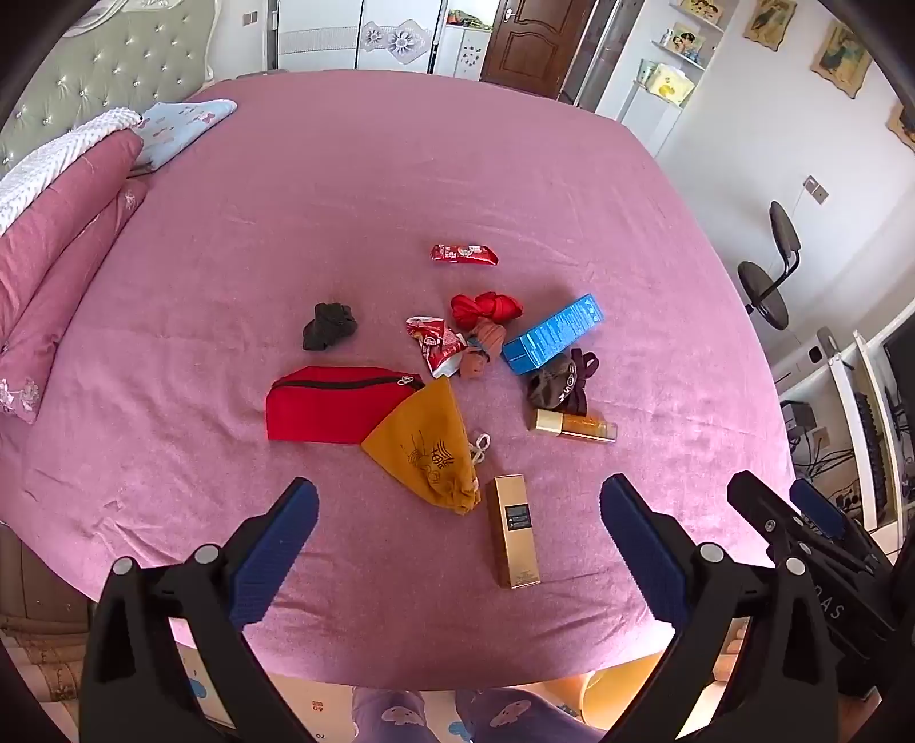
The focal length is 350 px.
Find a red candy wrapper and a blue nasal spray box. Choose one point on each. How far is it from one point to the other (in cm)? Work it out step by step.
Red candy wrapper: pixel (440, 344), depth ≈ 46.1 cm
Blue nasal spray box: pixel (532, 349), depth ≈ 43.8 cm
Difference in the image plane ≈ 11.7 cm
Depth difference = 46.1 − 43.8 = 2.3 cm
Distance = √(difference in the image plane² + depth difference²) = √(11.7² + 2.3²) = 11.9 cm
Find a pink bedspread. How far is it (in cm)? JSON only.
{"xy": [322, 192], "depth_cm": 59.3}
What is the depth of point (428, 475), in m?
0.367
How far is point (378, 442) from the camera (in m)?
0.387
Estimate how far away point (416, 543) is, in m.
0.356
